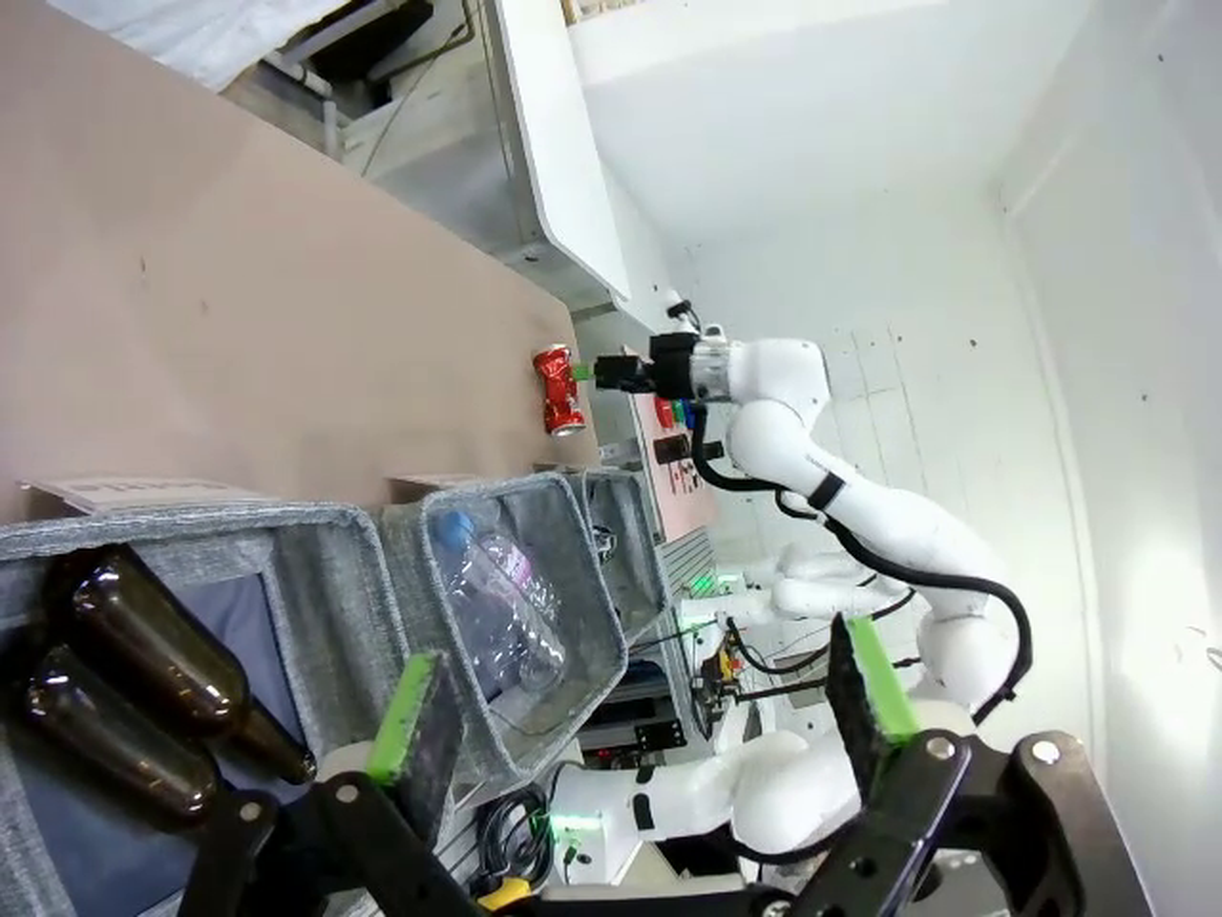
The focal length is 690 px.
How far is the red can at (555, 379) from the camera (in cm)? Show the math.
True size ≈ 12.6 cm
Edges: (548, 348), (567, 433)
Size in pixels = √((567 − 548)² + (433 − 348)²) = 87 px
Depth = focal length × true size ÷ size in pixels = 690 × 12.6 ÷ 87 = 99.9 cm
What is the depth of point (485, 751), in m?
0.454
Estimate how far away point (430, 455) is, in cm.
65.4
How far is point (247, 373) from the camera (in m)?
0.435
